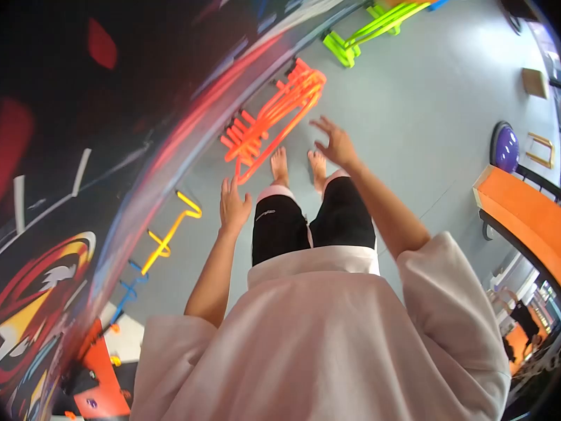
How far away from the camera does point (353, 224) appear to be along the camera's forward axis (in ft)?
1.835

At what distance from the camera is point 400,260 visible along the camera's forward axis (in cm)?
29.8

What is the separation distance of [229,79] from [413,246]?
0.550 m

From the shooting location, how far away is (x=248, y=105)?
1028mm

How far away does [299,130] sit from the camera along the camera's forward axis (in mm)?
1167

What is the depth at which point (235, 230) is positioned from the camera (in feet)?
1.634

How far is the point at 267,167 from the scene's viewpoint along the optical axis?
1.216 m

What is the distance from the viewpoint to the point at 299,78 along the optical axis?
0.879m

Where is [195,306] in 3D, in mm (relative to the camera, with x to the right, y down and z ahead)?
(-158, 183, 357)

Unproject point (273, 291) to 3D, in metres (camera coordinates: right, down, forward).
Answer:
(-0.011, 0.139, 0.351)

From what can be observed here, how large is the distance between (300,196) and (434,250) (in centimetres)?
97.0

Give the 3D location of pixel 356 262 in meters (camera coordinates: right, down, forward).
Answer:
(0.177, 0.121, 0.468)

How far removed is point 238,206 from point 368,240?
1.144 ft

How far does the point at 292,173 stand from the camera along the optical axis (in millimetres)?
1199

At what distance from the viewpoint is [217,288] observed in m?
0.403

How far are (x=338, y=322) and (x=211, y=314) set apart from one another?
0.258 meters
